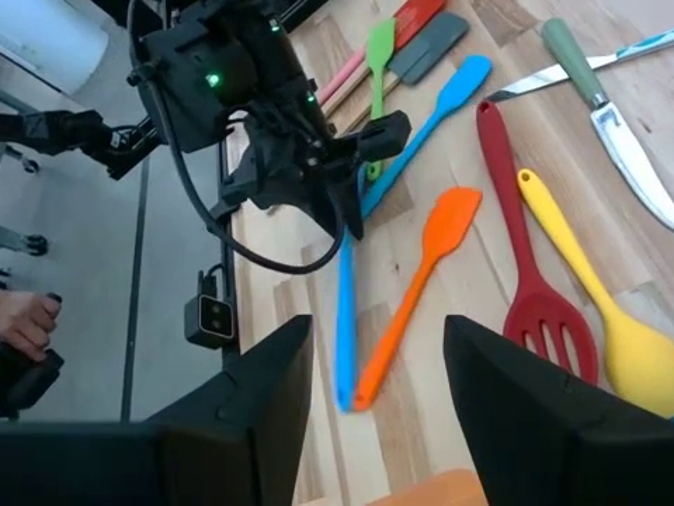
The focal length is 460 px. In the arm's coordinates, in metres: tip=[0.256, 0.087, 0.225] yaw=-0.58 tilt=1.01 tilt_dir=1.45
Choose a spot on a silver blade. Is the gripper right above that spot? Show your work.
Silver blade: pixel (619, 139)
Going straight down, the gripper lands at: (578, 437)
Offset right in the image ≈ 0.076 m
Offset up in the image ≈ 0.197 m
Image right, in the arm's axes = (cos(yaw), sin(yaw)) = (cos(-0.58), sin(-0.58)) = (0.836, -0.548)
Image up, in the arm's axes = (-sin(yaw), cos(yaw)) = (0.548, 0.836)
Move = offset right × image right + offset up × image up = 0.076 × (0.836, -0.548) + 0.197 × (0.548, 0.836) = (0.171, 0.123) m
Target = tip + move = (0.256, 0.087) + (0.171, 0.123) = (0.427, 0.210) m
Length of the move = √(0.171² + 0.123²) = 0.211 m
Lined up (within 0.02 m)? 0.211 ≥ 0.02, so no
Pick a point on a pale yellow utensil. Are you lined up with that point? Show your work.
Pale yellow utensil: pixel (653, 374)
Going straight down, the gripper lands at: (578, 437)
Offset right in the image ≈ 0.050 m
Offset up in the image ≈ 0.030 m
Image right, in the arm's axes = (cos(yaw), sin(yaw)) = (cos(-0.58), sin(-0.58)) = (0.836, -0.548)
Image up, in the arm's axes = (-sin(yaw), cos(yaw)) = (0.548, 0.836)
Move = offset right × image right + offset up × image up = 0.050 × (0.836, -0.548) + 0.030 × (0.548, 0.836) = (0.058, -0.002) m
Target = tip + move = (0.256, 0.087) + (0.058, -0.002) = (0.314, 0.085) m
Length of the move = √(0.058² + (-0.002)²) = 0.058 m
Lined up (within 0.02 m)? 0.058 ≥ 0.02, so no
